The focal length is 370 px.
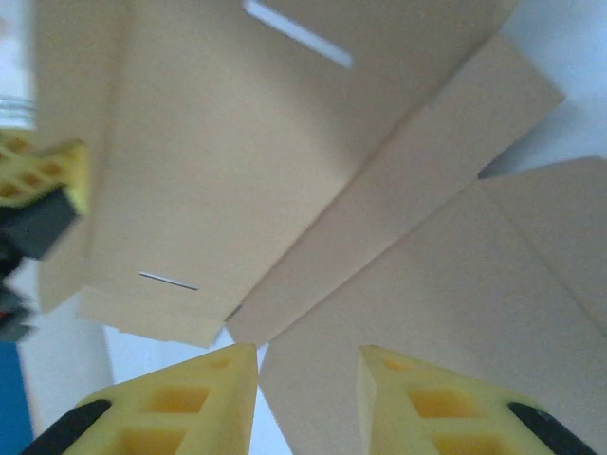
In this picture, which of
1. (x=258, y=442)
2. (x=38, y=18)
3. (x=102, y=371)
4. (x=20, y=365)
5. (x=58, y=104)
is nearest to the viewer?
(x=38, y=18)

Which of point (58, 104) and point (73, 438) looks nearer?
point (73, 438)

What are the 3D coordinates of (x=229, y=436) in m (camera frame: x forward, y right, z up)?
(0.065, -0.013, -0.036)

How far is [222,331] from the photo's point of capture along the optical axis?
45.0 cm

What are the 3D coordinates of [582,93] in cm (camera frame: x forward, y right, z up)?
(19.2, 14.7, 7.0)

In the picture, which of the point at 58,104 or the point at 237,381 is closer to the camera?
the point at 237,381

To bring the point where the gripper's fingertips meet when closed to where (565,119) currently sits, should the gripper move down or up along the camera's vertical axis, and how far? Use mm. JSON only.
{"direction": "up", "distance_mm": 92}

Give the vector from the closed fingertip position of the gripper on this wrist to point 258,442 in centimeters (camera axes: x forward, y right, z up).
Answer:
(32.9, -5.1, -21.2)

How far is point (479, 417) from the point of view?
6.0 cm

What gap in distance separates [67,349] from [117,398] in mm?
810

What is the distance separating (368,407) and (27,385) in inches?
32.23

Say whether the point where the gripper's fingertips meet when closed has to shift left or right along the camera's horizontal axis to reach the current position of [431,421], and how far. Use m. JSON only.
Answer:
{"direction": "right", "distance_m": 0.019}

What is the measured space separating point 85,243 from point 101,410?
305 mm

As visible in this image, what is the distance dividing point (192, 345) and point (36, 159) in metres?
0.362

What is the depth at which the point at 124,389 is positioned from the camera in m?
0.067

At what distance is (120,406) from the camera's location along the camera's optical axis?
0.061 metres

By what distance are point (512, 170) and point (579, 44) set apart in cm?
7.0

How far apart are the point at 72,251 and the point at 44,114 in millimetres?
157

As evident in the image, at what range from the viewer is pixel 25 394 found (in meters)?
0.664

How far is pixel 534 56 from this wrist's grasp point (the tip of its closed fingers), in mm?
213

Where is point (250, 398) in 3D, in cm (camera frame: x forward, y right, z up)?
(8.6, -1.2, -4.0)

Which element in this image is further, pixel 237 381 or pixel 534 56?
pixel 534 56

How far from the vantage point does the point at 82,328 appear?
745mm

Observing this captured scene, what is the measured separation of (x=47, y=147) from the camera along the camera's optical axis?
7.80 inches

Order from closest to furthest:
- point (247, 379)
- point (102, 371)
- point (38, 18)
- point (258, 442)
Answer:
point (247, 379) < point (38, 18) < point (258, 442) < point (102, 371)

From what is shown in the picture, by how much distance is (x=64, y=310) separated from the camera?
28.72 inches

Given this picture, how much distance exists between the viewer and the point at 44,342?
0.697m
